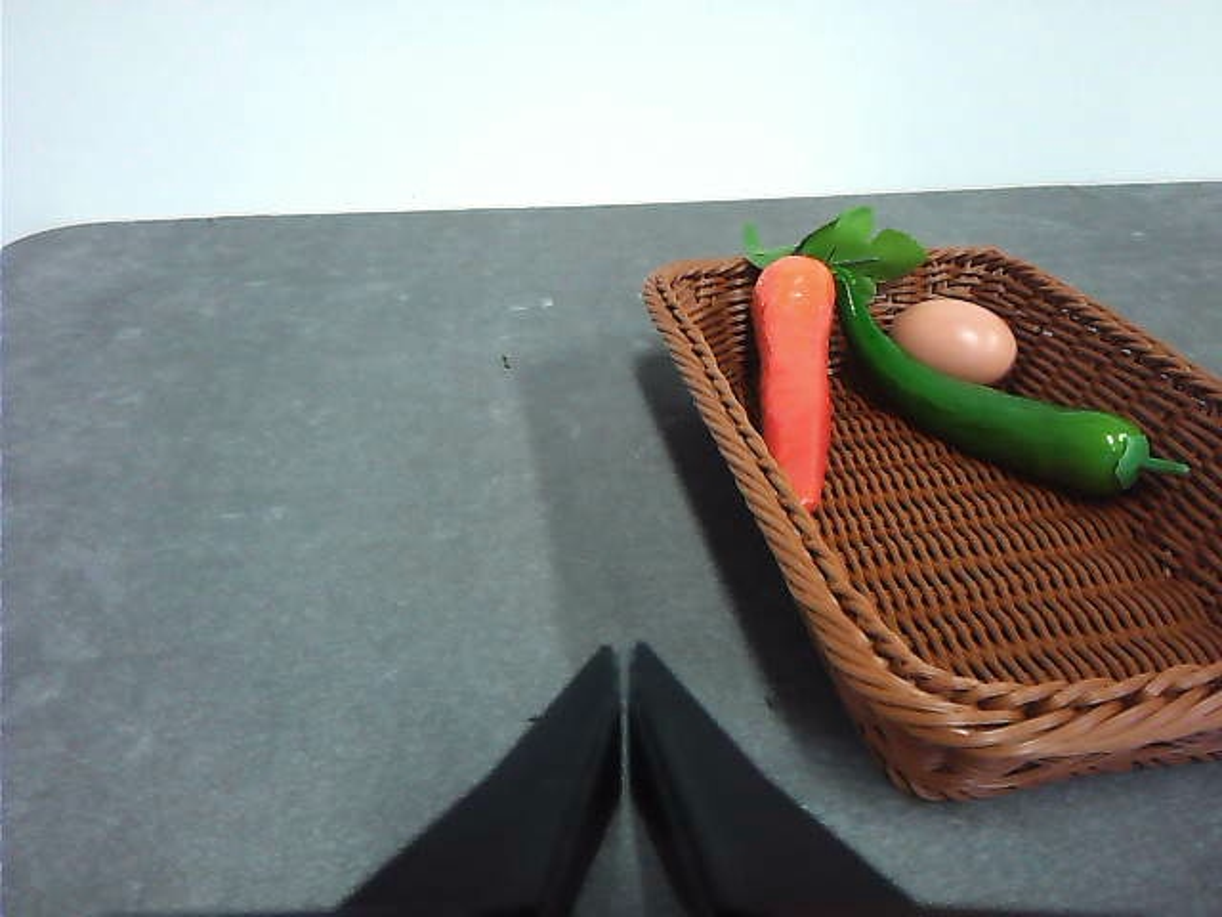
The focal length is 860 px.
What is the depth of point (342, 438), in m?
0.41
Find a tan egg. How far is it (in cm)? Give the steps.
Location: (953, 339)
Opposite edges: (897, 315), (1015, 359)
Size in the image = √((1015 - 897)² + (359 - 315)²) = 126 px
Physical size ≈ 5.7 cm
Distance from the camera = focal length × physical size / size in the image = 860 × 5.7 / 126 = 38.9 cm
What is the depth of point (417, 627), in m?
0.30
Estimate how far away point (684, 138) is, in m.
0.71
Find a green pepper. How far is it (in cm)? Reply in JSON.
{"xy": [993, 426], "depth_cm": 36.0}
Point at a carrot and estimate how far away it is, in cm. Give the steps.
Location: (797, 373)
Opposite edges: (758, 383), (829, 383)
Size in the image = 829 - 758 = 71 px
Physical size ≈ 2.9 cm
Distance from the camera = focal length × physical size / size in the image = 860 × 2.9 / 71 = 35.1 cm
